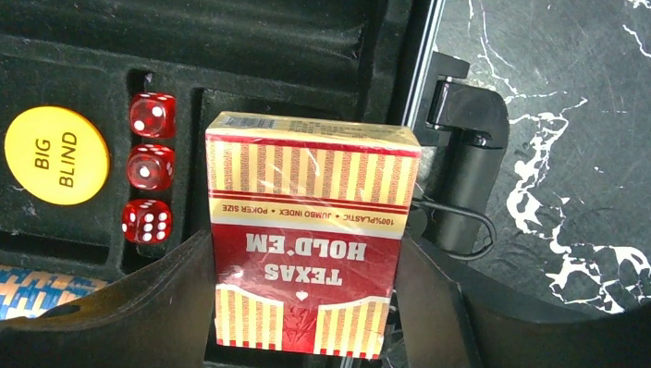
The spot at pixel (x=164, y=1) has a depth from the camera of 17.1 centimeters.
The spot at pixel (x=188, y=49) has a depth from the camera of 17.3 centimeters.
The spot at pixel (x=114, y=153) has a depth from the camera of 18.8 centimeters.
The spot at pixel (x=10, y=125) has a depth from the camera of 18.4 centimeters.
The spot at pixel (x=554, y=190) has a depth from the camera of 21.7 centimeters.
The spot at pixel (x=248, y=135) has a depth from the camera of 11.7 centimeters.
